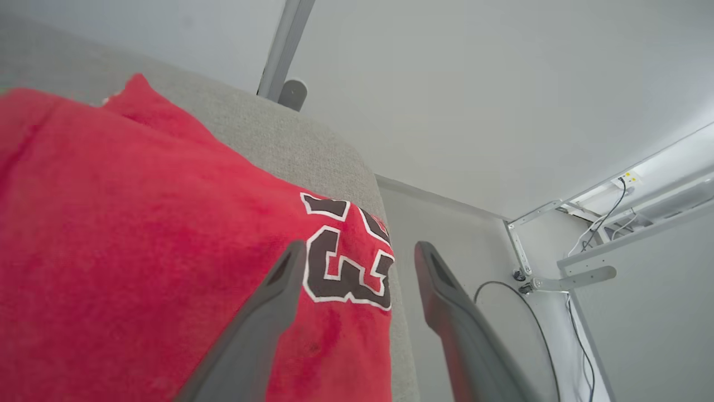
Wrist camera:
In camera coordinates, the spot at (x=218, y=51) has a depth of 14.2 inches.
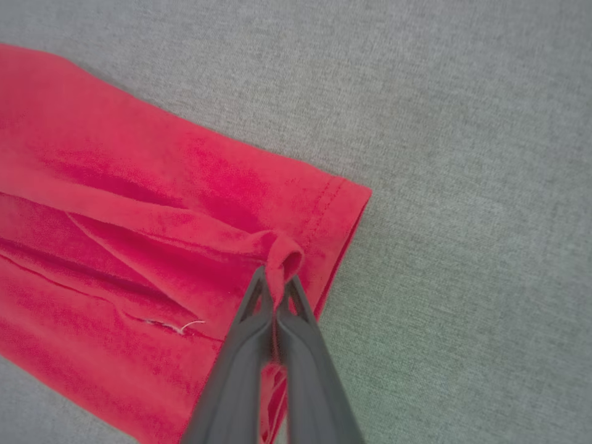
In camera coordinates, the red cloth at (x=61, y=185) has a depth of 5.5 inches.
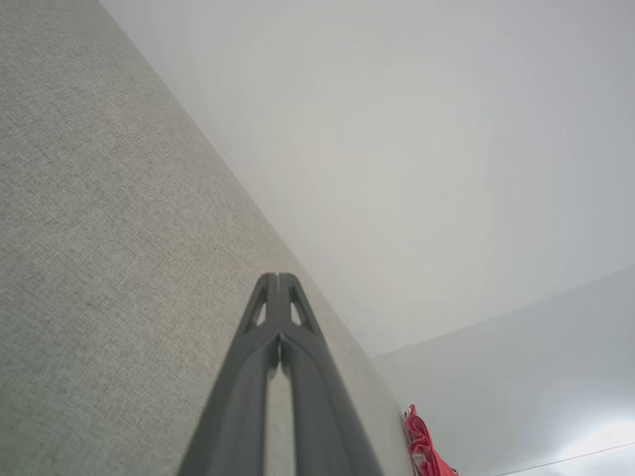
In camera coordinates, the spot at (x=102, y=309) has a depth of 7.0 inches.
